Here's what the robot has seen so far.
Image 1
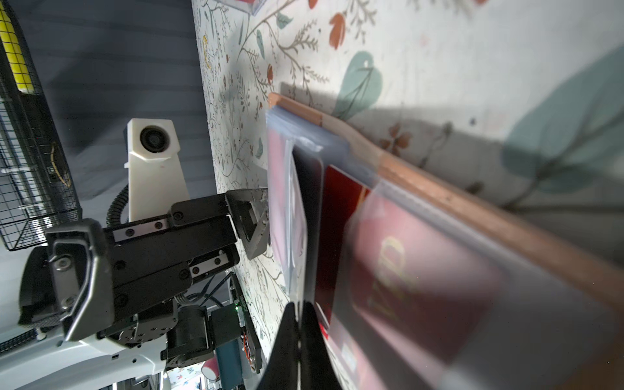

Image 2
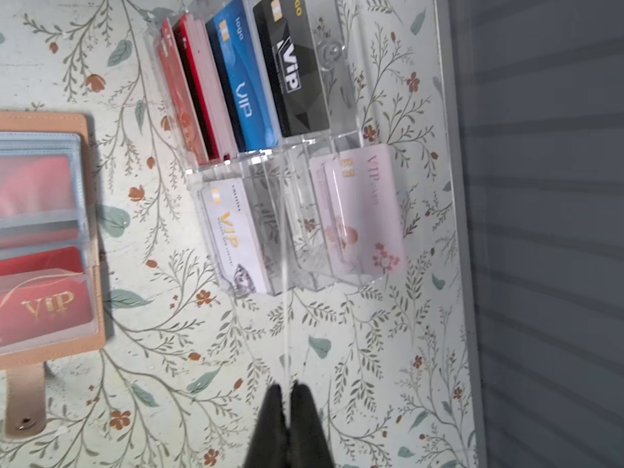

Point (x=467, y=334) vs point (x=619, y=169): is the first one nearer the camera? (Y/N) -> N.
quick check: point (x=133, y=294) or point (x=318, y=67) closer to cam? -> Point (x=318, y=67).
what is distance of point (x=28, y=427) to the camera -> 21.1 cm.
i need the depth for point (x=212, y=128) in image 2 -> 21.9 cm.
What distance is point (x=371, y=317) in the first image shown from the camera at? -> 7.5 cm.
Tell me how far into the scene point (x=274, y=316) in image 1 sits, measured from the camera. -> 25.0 cm.
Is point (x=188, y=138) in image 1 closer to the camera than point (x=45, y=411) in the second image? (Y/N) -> N.
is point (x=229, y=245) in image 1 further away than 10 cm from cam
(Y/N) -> Y.
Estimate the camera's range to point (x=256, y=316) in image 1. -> 34.9 cm.
